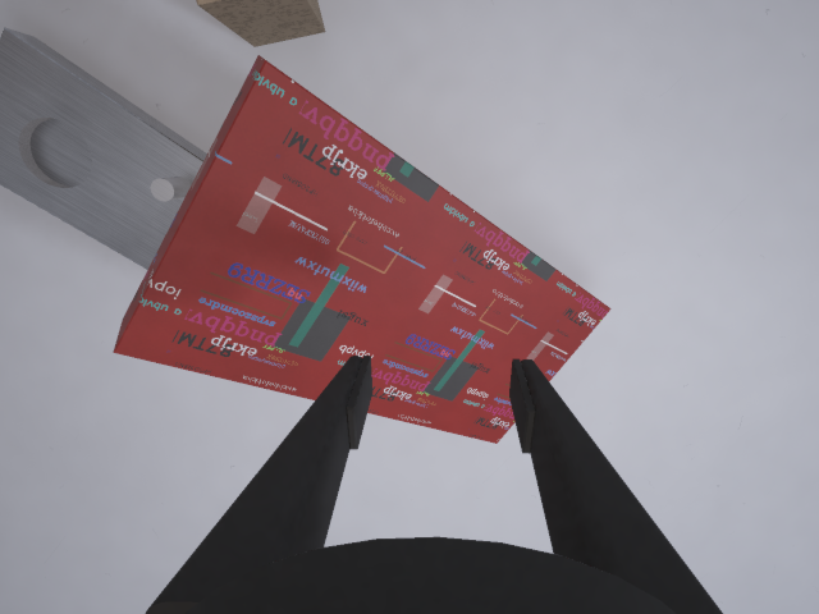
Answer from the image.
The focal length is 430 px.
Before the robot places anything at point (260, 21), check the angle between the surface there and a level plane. 90 degrees
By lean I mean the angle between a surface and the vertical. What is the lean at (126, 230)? 90 degrees
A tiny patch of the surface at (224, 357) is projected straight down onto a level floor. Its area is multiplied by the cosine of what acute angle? 23 degrees
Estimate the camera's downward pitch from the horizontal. 70 degrees
